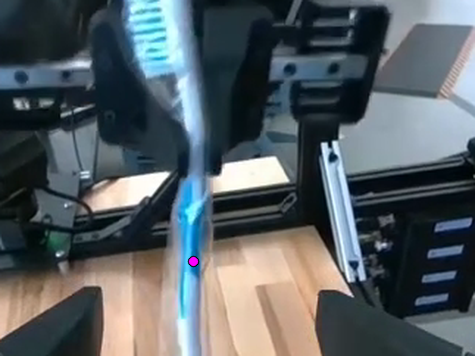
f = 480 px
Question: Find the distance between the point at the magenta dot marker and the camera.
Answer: approximately 17.9 centimetres

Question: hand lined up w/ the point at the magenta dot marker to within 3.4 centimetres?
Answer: yes

